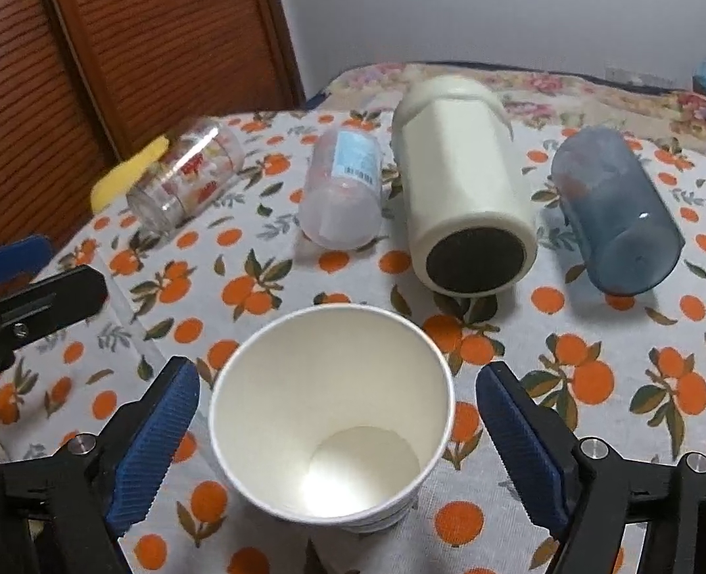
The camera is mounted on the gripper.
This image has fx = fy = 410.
> Not the pixel distance, the real one: how far is the spot at pixel (x=481, y=126) from the spot at pixel (x=192, y=548)? Roughly is fine.
11 inches
> Looking at this photo, is the spot at pixel (x=271, y=256) farther from the camera than the spot at pixel (x=192, y=548)? True or false?
True
> Give me the range from the camera to the spot at pixel (x=317, y=106). Roughly is fine.
44 inches
